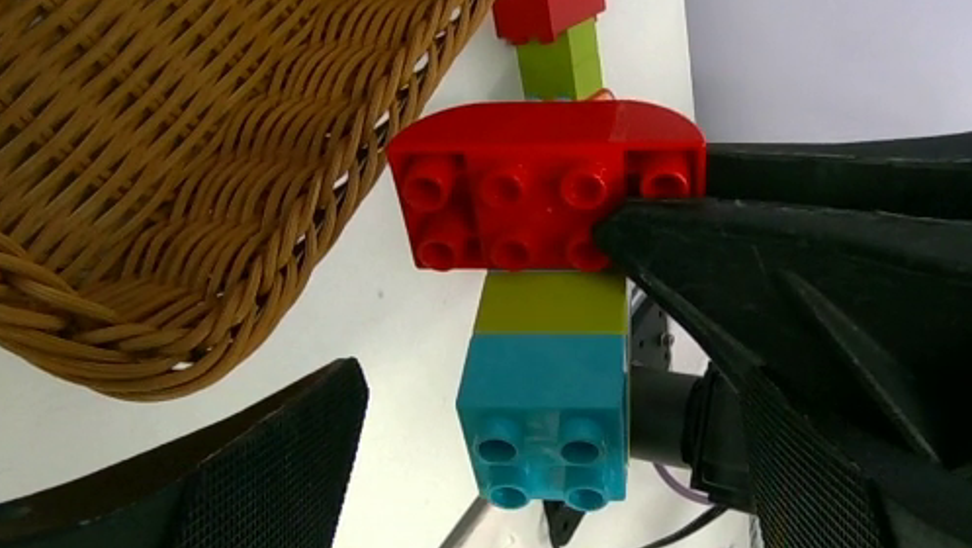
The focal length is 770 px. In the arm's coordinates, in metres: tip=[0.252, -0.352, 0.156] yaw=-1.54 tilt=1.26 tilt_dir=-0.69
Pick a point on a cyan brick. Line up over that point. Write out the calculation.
Cyan brick: at (542, 417)
Going straight down, the gripper lands at: (522, 372)
Error right in the image ≈ -0.007 m (as if seen from straight overhead; perspective puts the point's pixel right of the landing spot)
Error up in the image ≈ -0.006 m
Image right, in the arm's axes = (cos(yaw), sin(yaw)) = (cos(-1.54), sin(-1.54)) = (0.031, -1.000)
Image up, in the arm's axes = (-sin(yaw), cos(yaw)) = (1.000, 0.031)
Move = error right × image right + error up × image up = -0.007 × (0.031, -1.000) + (-0.006) × (1.000, 0.031) = (-0.006, 0.007) m
Goal = tip + move = (0.252, -0.352) + (-0.006, 0.007) = (0.246, -0.345) m
Distance to move = √((-0.006)² + 0.007²) = 0.009 m
Lined up before the move (within 0.02 m)? 0.009 < 0.02, so yes
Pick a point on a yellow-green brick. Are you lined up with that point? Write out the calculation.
Yellow-green brick: at (548, 304)
Going straight down, the gripper lands at: (522, 372)
Error right in the image ≈ 0.009 m
Error up in the image ≈ 0.014 m
Image right, in the arm's axes = (cos(yaw), sin(yaw)) = (cos(-1.54), sin(-1.54)) = (0.031, -1.000)
Image up, in the arm's axes = (-sin(yaw), cos(yaw)) = (1.000, 0.031)
Move = error right × image right + error up × image up = 0.009 × (0.031, -1.000) + 0.014 × (1.000, 0.031) = (0.014, -0.009) m
Goal = tip + move = (0.252, -0.352) + (0.014, -0.009) = (0.266, -0.361) m
Distance to move = √(0.014² + (-0.009)²) = 0.017 m
Lined up (within 0.02 m)? 0.017 < 0.02, so yes
